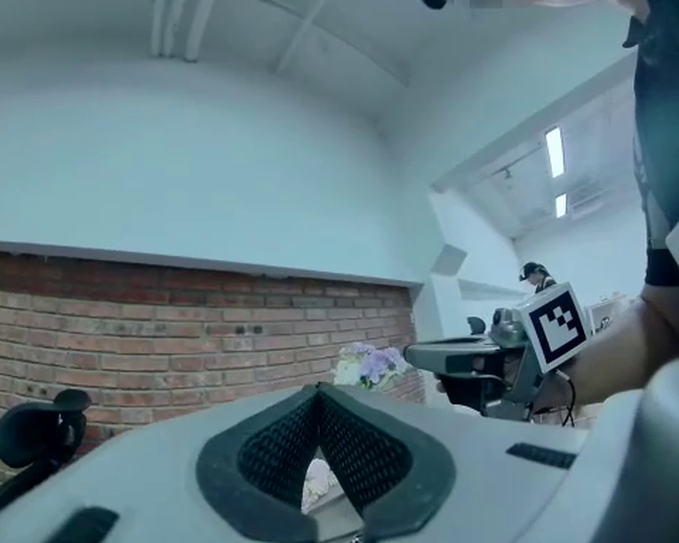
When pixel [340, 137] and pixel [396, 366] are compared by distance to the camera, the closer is pixel [396, 366].
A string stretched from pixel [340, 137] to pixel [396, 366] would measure 1537 mm.
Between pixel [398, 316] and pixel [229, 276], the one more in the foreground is pixel [229, 276].
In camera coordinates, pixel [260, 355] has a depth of 759 mm.
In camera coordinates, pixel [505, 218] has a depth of 4434 mm.
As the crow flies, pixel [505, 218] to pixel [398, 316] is 4959 mm.
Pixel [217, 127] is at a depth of 821 mm.
